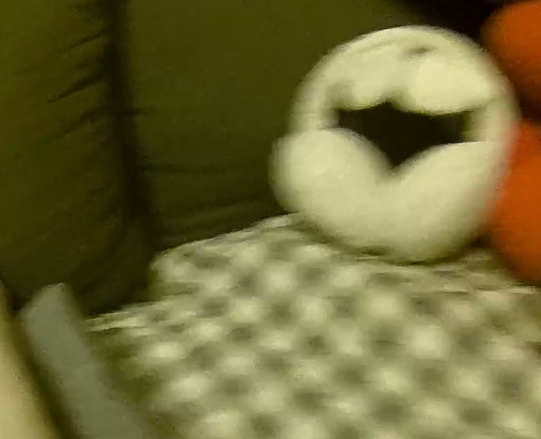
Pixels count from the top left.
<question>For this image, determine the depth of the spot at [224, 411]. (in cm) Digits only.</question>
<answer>26.5</answer>
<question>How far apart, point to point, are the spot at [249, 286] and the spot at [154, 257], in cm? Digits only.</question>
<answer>11.9</answer>
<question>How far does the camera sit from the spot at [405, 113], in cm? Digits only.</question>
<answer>37.4</answer>
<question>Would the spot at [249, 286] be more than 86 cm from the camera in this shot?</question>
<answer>No</answer>
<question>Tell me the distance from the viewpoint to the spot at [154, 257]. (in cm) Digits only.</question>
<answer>43.5</answer>
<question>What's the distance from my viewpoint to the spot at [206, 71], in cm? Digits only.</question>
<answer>42.6</answer>
